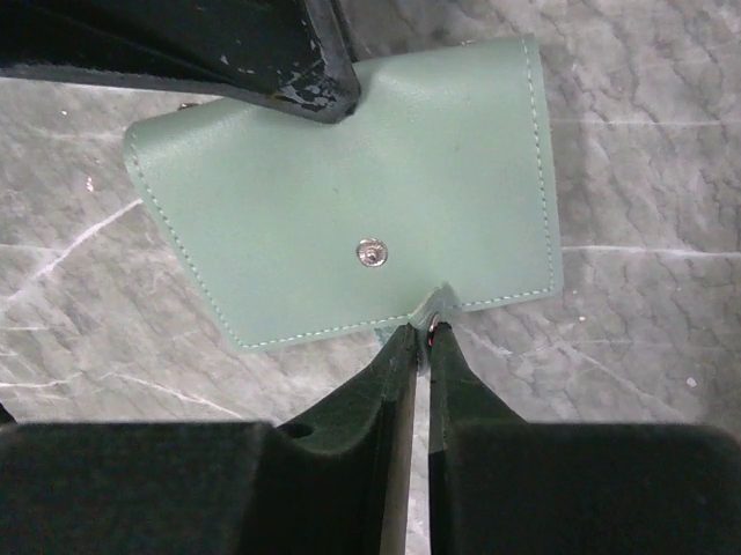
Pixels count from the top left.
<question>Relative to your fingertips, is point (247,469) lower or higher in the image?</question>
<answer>lower</answer>
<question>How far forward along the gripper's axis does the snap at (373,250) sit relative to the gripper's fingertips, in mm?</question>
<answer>15 mm</answer>
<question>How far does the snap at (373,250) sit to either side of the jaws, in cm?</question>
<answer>left: 1.4 cm</answer>
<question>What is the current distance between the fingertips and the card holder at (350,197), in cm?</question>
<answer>4.6 cm</answer>
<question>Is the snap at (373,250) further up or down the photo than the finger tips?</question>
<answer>up</answer>
